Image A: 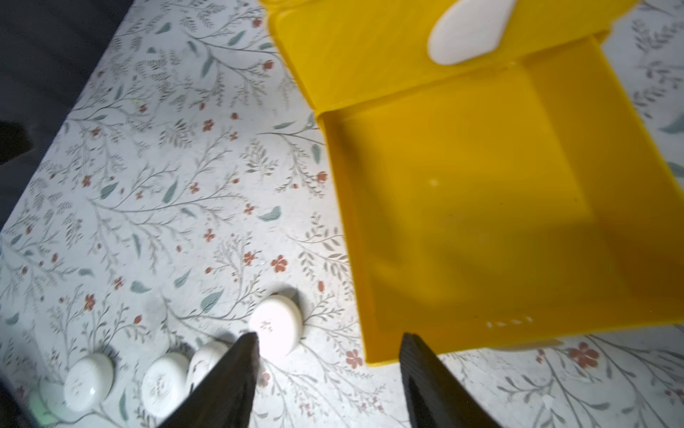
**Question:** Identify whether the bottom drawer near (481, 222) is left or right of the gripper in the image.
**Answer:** Right

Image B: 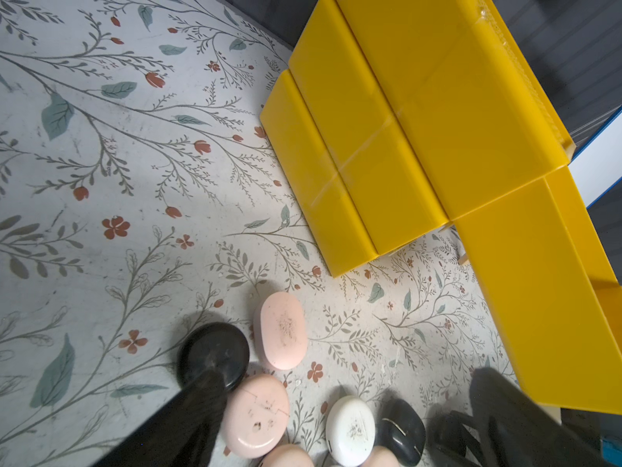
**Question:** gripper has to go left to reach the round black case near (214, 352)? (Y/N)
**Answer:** Y

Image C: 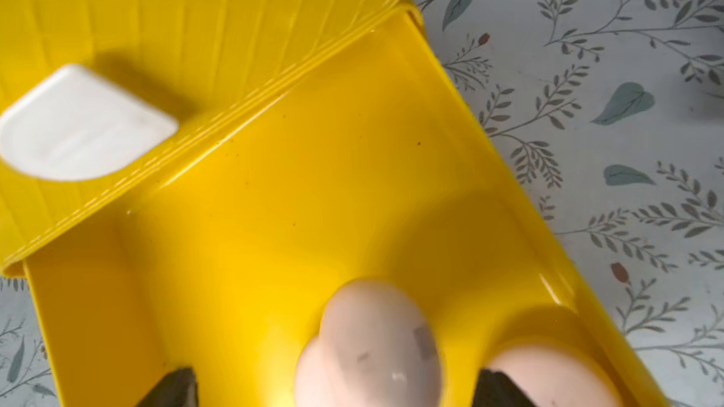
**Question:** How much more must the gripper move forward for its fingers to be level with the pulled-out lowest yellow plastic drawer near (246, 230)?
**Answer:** 10.6 cm

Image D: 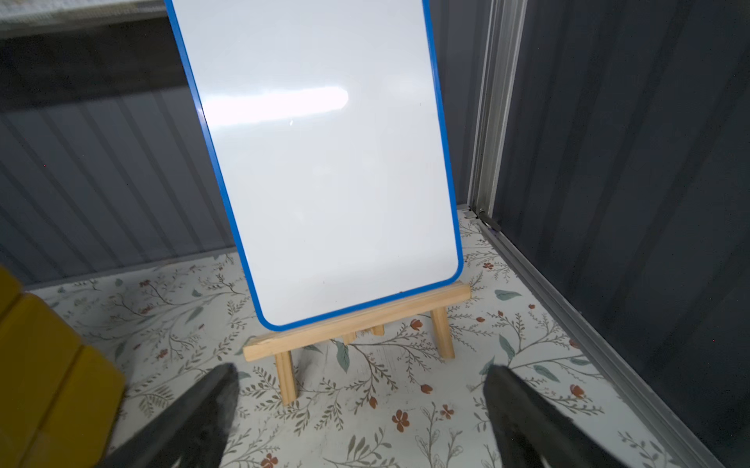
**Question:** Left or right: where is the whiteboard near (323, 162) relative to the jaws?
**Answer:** Left

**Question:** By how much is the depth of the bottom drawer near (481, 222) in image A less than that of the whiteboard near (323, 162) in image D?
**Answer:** 3.3 cm

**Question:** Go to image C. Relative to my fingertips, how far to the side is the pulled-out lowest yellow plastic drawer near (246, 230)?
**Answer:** Left 4.7 cm

